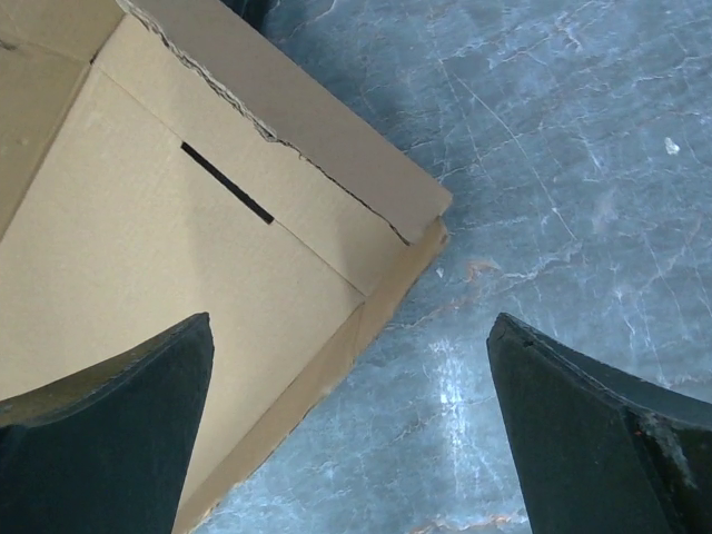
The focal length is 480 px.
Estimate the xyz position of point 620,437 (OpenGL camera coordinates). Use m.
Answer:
(0.042, -0.027, -0.076)

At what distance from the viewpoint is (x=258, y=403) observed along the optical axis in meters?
0.28

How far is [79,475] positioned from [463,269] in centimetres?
22.9

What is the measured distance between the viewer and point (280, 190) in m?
0.25

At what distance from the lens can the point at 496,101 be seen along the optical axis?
0.27m

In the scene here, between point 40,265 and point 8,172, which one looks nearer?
point 8,172

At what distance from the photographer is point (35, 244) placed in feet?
0.91

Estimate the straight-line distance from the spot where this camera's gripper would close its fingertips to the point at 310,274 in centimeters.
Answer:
11.1

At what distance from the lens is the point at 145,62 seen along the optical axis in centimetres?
24.8

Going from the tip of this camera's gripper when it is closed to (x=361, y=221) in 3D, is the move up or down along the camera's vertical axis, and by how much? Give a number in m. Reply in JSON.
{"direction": "up", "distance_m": 0.041}

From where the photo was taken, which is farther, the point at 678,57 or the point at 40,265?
the point at 40,265

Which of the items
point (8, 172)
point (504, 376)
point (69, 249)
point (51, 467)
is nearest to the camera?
point (51, 467)

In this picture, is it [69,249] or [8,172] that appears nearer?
[8,172]

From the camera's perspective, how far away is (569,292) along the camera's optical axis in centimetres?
27.2

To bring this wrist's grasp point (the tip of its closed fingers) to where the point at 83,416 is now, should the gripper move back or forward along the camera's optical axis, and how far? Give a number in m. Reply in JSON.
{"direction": "back", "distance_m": 0.072}

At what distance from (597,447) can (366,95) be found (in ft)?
0.78

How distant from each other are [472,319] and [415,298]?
3.5 cm

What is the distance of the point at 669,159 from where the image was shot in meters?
0.27

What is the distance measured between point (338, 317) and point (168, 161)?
0.408 feet

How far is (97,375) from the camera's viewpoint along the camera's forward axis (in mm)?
94

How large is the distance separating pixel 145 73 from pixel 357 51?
0.12 meters

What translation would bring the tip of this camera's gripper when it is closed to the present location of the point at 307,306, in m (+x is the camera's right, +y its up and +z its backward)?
(-0.024, -0.004, -0.112)

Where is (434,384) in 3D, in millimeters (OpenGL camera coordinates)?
(46, -69, -281)

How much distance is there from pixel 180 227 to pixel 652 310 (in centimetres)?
26.7

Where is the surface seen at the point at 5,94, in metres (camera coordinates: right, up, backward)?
(-0.162, 0.080, -0.220)

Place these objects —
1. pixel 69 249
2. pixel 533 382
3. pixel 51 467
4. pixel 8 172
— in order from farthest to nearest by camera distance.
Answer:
pixel 69 249, pixel 8 172, pixel 533 382, pixel 51 467

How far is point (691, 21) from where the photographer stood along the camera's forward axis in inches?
10.26
